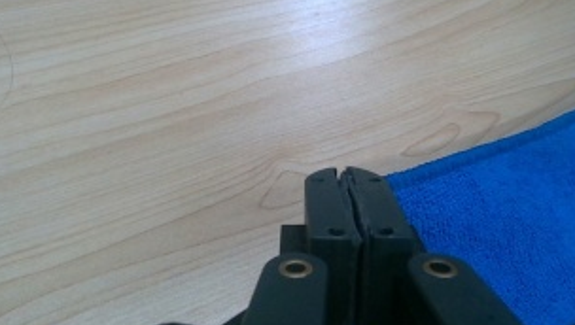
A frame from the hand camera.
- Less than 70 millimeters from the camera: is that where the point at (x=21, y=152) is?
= no
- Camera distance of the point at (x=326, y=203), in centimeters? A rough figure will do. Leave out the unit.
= 9
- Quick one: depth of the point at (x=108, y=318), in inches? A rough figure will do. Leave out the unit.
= 5
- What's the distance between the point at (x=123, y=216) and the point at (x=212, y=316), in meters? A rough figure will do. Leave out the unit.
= 0.05
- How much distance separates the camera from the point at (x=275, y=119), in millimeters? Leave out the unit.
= 187
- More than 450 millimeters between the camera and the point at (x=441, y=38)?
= no
